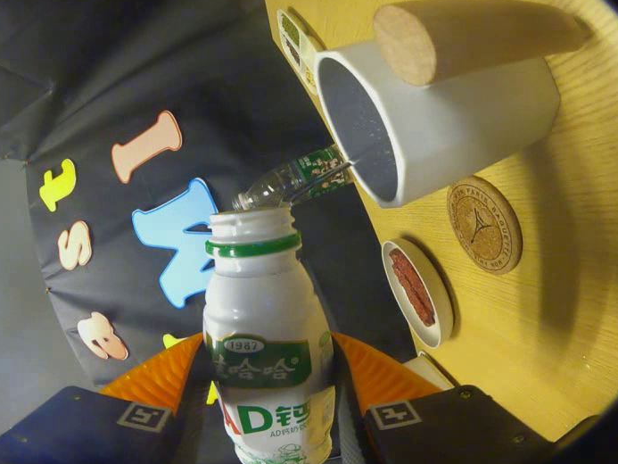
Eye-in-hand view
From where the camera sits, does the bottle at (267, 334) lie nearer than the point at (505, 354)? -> Yes
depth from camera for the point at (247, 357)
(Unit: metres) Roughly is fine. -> That's 0.10 m.
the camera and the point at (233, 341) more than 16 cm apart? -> No
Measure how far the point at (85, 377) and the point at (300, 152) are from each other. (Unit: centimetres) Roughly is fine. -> Around 138 cm.
